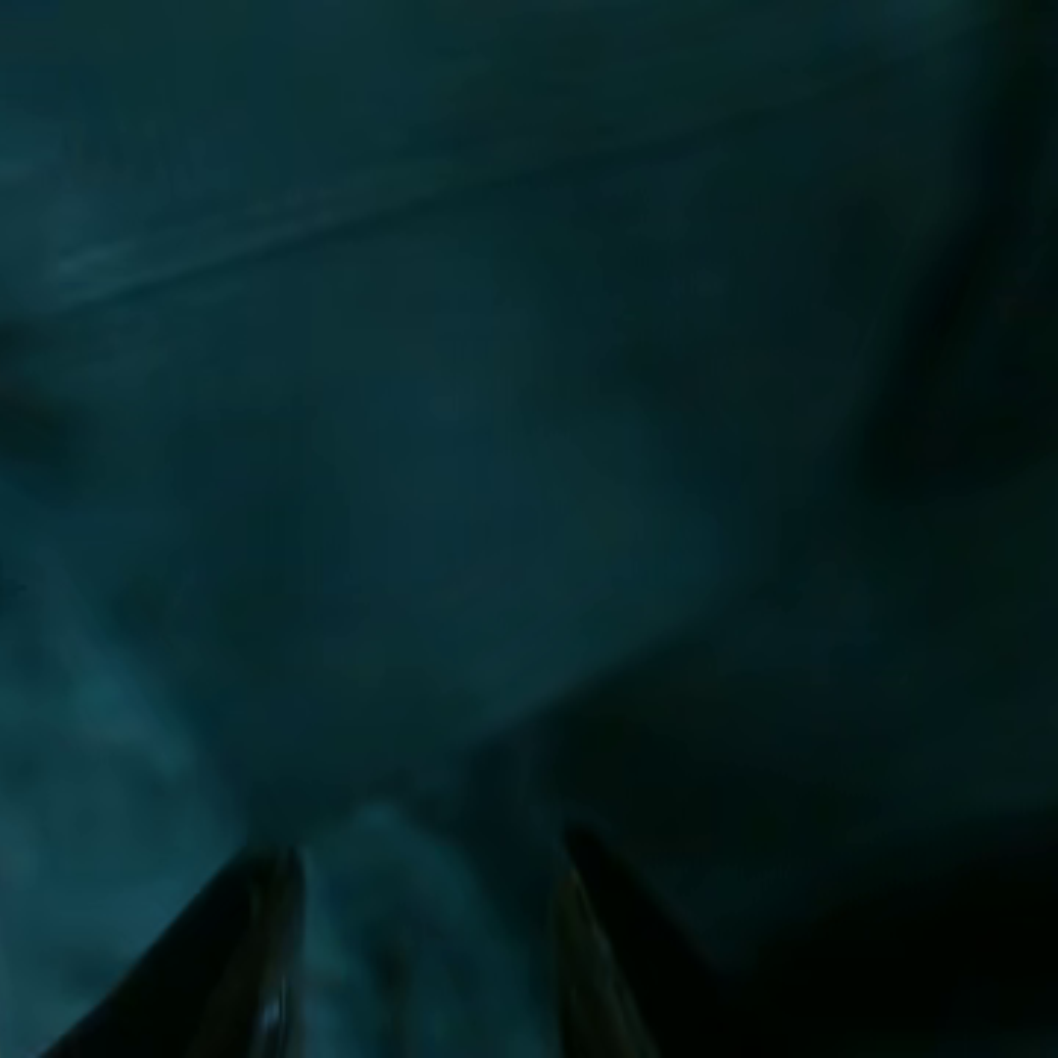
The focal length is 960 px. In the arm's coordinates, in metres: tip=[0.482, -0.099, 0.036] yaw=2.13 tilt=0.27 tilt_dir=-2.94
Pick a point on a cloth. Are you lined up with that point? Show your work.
Cloth: pixel (621, 412)
Spot straight below the gripper: (400, 696)
Offset right in the image ~ 0.030 m
Offset up in the image ~ 0.041 m
Image right, in the arm's axes = (cos(yaw), sin(yaw)) = (cos(2.13), sin(2.13)) = (-0.531, 0.848)
Image up, in the arm's axes = (-sin(yaw), cos(yaw)) = (-0.848, -0.531)
Move = offset right * image right + offset up * image up = 0.030 * (-0.531, 0.848) + 0.041 * (-0.848, -0.531) = (-0.051, 0.004) m
New position = tip + move = (0.482, -0.099) + (-0.051, 0.004) = (0.431, -0.095) m
Length of the move = sqrt((-0.051)**2 + 0.004**2) = 0.051 m
Lined up (within 0.02 m)? 0.051 >= 0.02, so no
